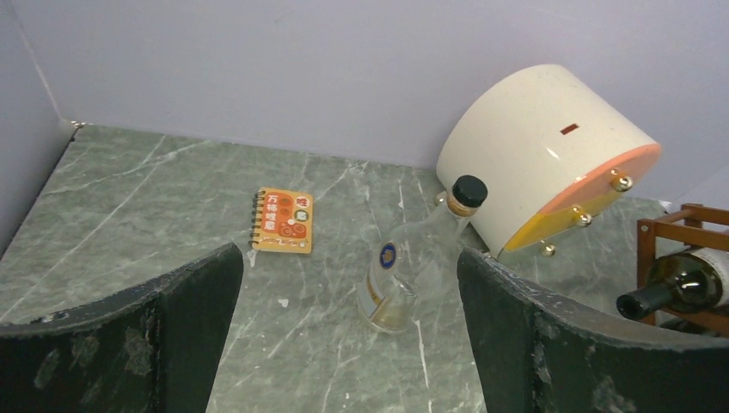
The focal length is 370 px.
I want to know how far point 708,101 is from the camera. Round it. Approximately 60 cm.
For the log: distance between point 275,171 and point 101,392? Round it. Approximately 55 cm.
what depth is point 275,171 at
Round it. Approximately 60 cm.
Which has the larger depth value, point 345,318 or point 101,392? Point 345,318.
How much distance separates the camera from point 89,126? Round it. Approximately 56 cm.
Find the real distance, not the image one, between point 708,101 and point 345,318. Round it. Approximately 68 cm.
